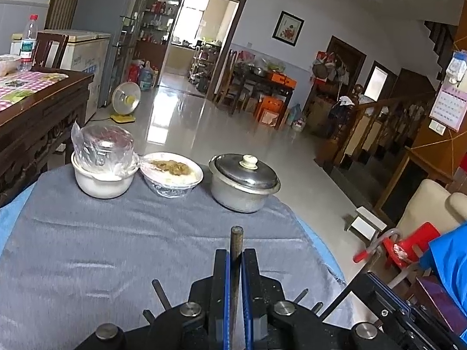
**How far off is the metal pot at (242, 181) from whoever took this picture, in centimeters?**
It's about 73.0 cm away.

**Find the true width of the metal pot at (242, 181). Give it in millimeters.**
Approximately 198 mm.

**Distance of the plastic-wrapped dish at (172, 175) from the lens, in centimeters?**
Close to 78.9 cm.

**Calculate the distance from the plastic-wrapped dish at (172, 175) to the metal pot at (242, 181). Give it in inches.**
About 8.6 in, straight-line.

